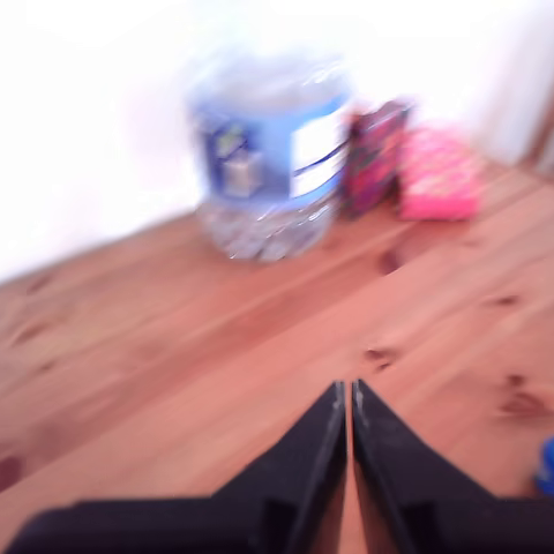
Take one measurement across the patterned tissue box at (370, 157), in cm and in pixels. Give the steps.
Physical span ≈ 13.5 cm
Opposite edges: (357, 216), (384, 103)
Span in pixels = √((384 − 357)² + (216 − 103)²) = 116 px
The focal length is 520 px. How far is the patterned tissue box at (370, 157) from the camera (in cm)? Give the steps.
Depth = focal length × physical span / span in pixels = 520 × 13.5 / 116 = 60.5 cm
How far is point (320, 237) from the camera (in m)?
0.609
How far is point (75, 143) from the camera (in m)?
0.509
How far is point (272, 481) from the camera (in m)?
0.081
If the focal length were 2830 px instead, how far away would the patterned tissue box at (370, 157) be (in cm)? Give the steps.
Depth = focal length × physical span / span in pixels = 2830 × 13.5 / 116 = 329.4 cm
